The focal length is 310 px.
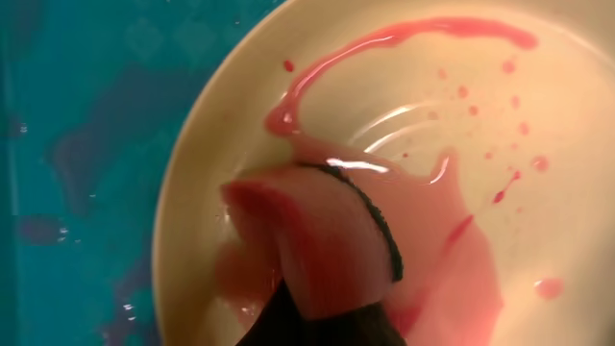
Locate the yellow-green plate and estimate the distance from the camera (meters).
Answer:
(216,125), 0.102 meters

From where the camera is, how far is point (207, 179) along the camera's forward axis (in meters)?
0.102

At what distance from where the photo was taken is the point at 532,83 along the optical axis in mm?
102

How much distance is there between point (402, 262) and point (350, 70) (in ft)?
0.214

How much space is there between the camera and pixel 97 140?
10.9 cm

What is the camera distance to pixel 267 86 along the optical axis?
0.330 ft

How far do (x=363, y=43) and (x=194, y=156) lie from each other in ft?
0.216

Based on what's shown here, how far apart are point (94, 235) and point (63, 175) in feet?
0.078

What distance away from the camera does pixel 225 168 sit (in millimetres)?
102

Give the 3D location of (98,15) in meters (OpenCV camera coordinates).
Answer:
(-0.073, -0.055, 0.107)

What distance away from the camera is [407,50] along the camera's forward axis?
10.0 centimetres

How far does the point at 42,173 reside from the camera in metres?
0.109

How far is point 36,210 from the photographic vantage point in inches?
4.30

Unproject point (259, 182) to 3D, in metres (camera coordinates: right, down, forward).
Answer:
(-0.015, 0.002, 0.097)
